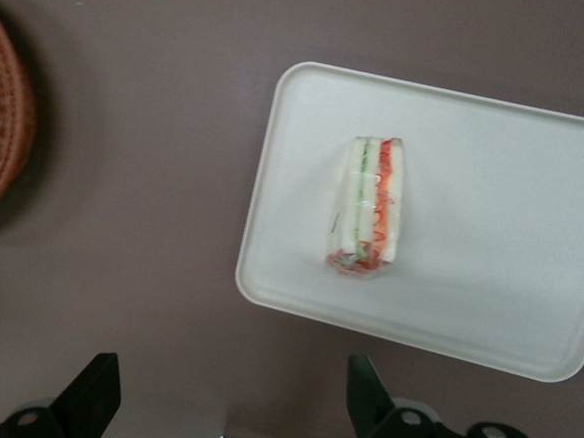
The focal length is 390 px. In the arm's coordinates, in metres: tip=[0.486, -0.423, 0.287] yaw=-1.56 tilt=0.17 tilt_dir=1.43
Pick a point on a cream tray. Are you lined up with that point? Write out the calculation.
Cream tray: at (504, 270)
Where the gripper would land: (294, 246)
Offset right in the image ~ 0.220 m
Offset up in the image ~ -0.023 m
Image right, in the arm's axes = (cos(yaw), sin(yaw)) = (cos(-1.56), sin(-1.56)) = (0.011, -1.000)
Image up, in the arm's axes = (-sin(yaw), cos(yaw)) = (1.000, 0.011)
Move = offset right * image right + offset up * image up = 0.220 * (0.011, -1.000) + (-0.023) * (1.000, 0.011) = (-0.021, -0.220) m
Target = tip + move = (0.486, -0.423) + (-0.021, -0.220) = (0.465, -0.643) m
Length of the move = sqrt((-0.021)**2 + (-0.220)**2) = 0.221 m
Lined up (within 0.02 m)? 0.221 >= 0.02, so no
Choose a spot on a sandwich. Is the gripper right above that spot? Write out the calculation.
Sandwich: at (372, 205)
Where the gripper would land: (294, 246)
Offset right in the image ~ 0.076 m
Offset up in the image ~ 0.050 m
Image right, in the arm's axes = (cos(yaw), sin(yaw)) = (cos(-1.56), sin(-1.56)) = (0.011, -1.000)
Image up, in the arm's axes = (-sin(yaw), cos(yaw)) = (1.000, 0.011)
Move = offset right * image right + offset up * image up = 0.076 * (0.011, -1.000) + 0.050 * (1.000, 0.011) = (0.051, -0.075) m
Target = tip + move = (0.486, -0.423) + (0.051, -0.075) = (0.537, -0.498) m
Length of the move = sqrt(0.051**2 + (-0.075)**2) = 0.091 m
Lined up (within 0.02 m)? 0.091 >= 0.02, so no
